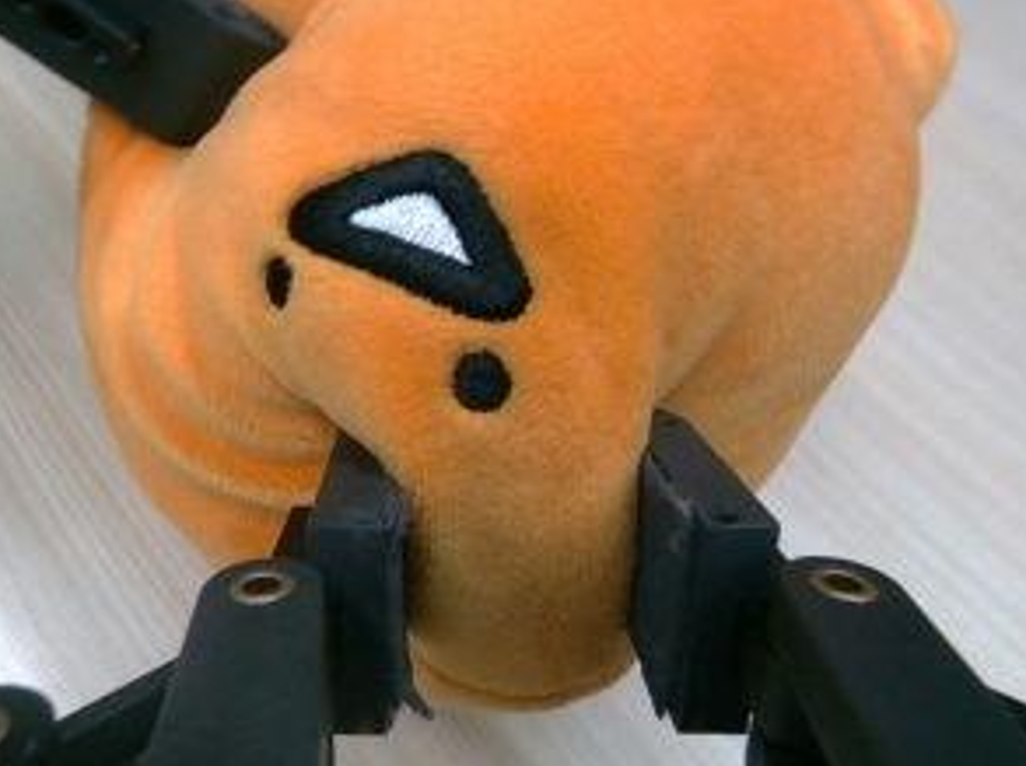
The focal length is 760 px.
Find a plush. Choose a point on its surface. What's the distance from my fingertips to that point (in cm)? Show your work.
Where the fingertips would meet: pixel (503, 456), depth ~ 11.2 cm
Plush: pixel (530, 222), depth ~ 7.3 cm
Forward = object depth - fingertip depth = 7.3 - 11.2 = -3.9 cm
Right of the fingertips ~ 0.0 cm
Down from the fingertips ~ -2.5 cm
Straight-line distance = sqrt(forward**2 + right**2 + down**2) = sqrt((-3.9)**2 + 0.0**2 + (-2.5)**2) = 4.6 cm
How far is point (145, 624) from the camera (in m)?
0.168
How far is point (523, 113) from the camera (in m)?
0.072
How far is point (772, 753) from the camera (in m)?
0.071
